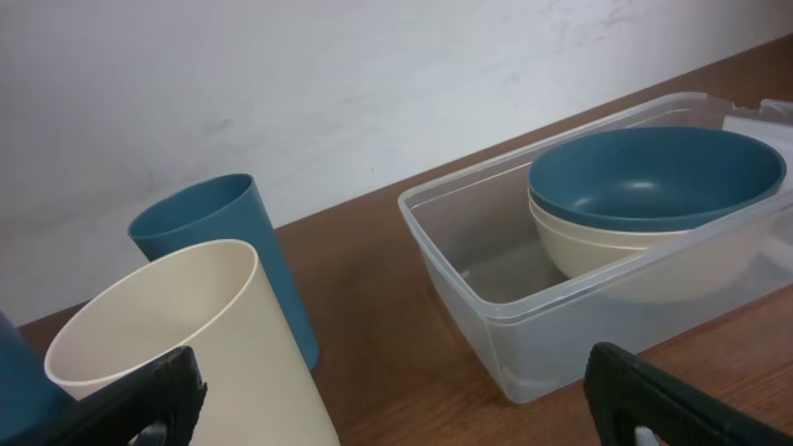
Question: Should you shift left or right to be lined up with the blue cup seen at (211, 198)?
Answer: Left.

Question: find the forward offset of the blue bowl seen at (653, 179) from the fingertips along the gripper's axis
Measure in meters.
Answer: 0.285 m.

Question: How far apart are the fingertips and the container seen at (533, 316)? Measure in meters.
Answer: 0.146 m.

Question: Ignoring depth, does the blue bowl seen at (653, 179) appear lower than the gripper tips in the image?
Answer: No.

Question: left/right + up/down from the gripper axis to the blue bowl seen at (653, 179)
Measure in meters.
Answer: Right 0.239 m / down 0.054 m.

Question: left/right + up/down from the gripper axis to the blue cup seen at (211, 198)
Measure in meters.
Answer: Left 0.147 m / down 0.048 m.

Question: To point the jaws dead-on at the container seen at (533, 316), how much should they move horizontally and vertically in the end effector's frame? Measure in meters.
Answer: Right 0.075 m / down 0.070 m.

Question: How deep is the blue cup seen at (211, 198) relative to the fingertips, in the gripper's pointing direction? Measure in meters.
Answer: 0.220 m.

